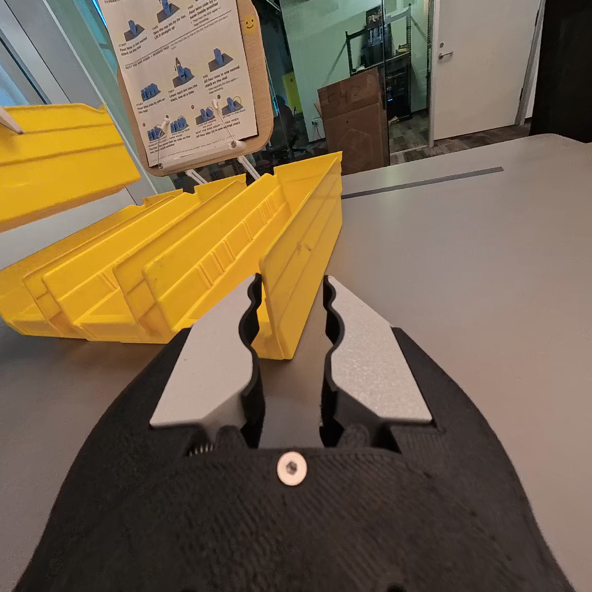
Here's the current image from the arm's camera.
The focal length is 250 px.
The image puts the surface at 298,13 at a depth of 16 feet.
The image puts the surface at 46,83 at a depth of 8 feet.
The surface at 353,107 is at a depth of 8 feet.
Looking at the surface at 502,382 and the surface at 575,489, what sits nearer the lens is the surface at 575,489.
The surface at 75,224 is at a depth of 9 feet.
